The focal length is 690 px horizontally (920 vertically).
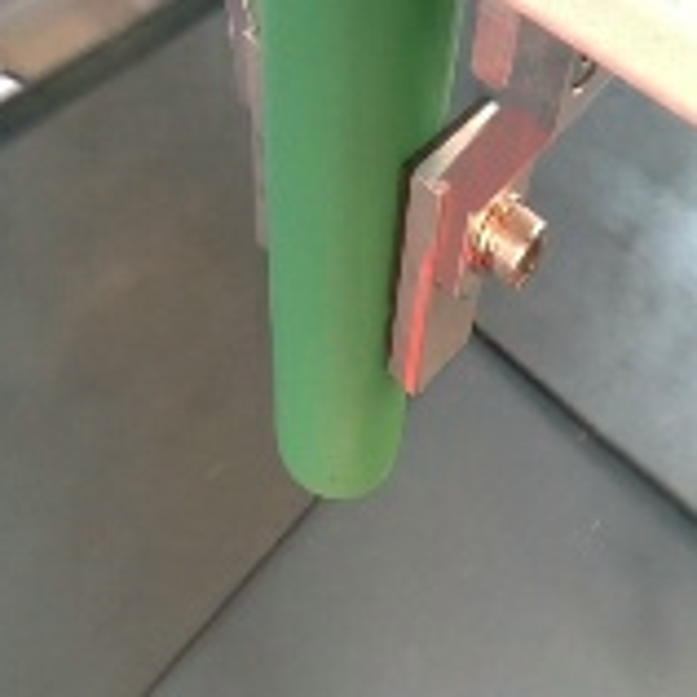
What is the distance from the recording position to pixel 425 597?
0.39m

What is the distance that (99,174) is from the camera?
0.34 meters

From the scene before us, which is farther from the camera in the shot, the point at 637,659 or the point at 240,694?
the point at 637,659

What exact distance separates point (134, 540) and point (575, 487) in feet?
0.89

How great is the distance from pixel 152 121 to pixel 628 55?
31.6cm

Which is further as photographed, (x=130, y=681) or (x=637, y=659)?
(x=637, y=659)

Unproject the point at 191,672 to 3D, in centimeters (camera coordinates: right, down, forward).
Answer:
(-8.4, 13.1, 35.9)

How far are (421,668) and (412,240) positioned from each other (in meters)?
0.29

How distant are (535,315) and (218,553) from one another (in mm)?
245

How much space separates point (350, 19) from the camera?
0.10m

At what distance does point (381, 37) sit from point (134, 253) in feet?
0.88

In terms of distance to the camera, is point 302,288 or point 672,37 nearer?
point 672,37

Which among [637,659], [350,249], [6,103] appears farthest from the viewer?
[637,659]

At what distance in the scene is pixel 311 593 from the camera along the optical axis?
389 mm

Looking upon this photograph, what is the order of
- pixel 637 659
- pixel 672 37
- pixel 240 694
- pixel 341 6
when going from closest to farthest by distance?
pixel 672 37 → pixel 341 6 → pixel 240 694 → pixel 637 659

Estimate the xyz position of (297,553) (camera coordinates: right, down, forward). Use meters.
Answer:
(-0.030, 0.091, 0.400)

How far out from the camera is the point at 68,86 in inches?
13.39

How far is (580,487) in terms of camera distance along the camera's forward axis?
17.37 inches

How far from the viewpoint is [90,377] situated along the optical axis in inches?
13.02

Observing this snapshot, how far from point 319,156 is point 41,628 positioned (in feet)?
0.90

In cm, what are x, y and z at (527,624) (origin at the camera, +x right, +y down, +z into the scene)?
(10.1, 11.8, 39.0)

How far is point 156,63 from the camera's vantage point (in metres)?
0.36

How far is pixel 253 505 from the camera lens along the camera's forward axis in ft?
1.26
